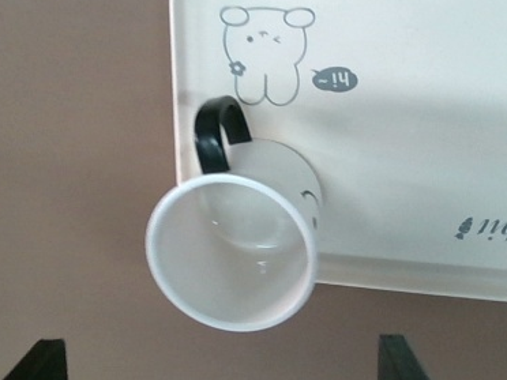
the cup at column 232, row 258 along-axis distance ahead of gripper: 19 cm
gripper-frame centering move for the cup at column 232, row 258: left by 1 cm, then down by 3 cm
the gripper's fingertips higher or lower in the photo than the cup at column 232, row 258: lower
